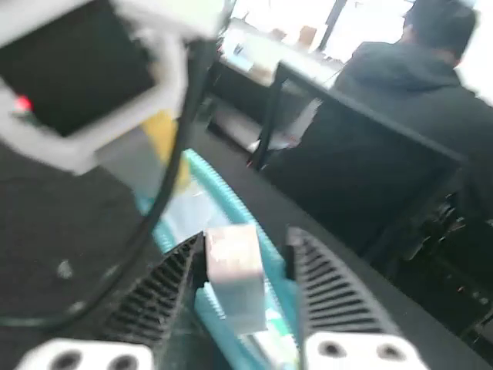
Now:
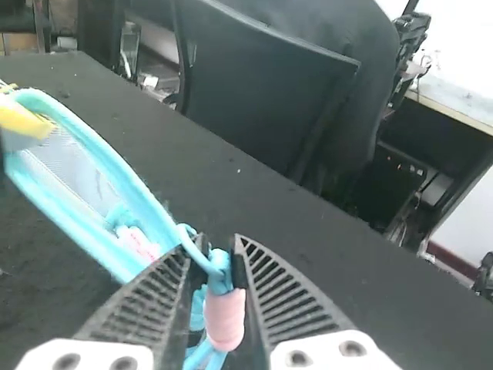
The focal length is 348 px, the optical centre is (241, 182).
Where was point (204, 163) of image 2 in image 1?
[279, 213]
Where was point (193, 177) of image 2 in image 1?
[267, 224]
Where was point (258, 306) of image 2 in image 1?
on the gripper
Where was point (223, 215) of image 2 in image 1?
hidden
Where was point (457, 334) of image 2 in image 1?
out of view
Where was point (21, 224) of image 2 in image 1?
[93, 224]
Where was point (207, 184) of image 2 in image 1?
[281, 235]
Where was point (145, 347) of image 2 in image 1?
on the gripper
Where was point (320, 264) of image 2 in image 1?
hidden
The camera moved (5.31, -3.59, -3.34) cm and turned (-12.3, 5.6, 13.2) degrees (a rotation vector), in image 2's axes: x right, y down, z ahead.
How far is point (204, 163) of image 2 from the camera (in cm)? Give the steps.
Same point in image 1: (279, 213)
Lens distortion: small
With the camera's turn undone = (279, 213) rotated by (12.3, -5.6, -13.2) degrees = (243, 133)
Parallax in x = 243 - 204 = 39 px
Pixels from centre = 243 - 241 = 2 px
Depth = (focal length * move right - pixels from centre * move ahead) / parallax = (348 * 5.31 - 2 * (-3.34)) / 39 = (1847.88 - (-6.68)) / 39 = 1854.56 / 39 = 47.6 cm
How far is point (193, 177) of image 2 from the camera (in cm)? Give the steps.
Same point in image 1: (267, 224)
Lens distortion: small
With the camera's turn undone = (267, 224) rotated by (12.3, -5.6, -13.2) degrees = (233, 146)
Parallax in x = 233 - 193 = 40 px
Pixels from centre = 233 - 241 = -8 px
Depth = (focal length * move right - pixels from centre * move ahead) / parallax = (348 * 5.31 - (-8) * (-3.34)) / 40 = (1847.88 - 26.72) / 40 = 1821.16 / 40 = 45.5 cm
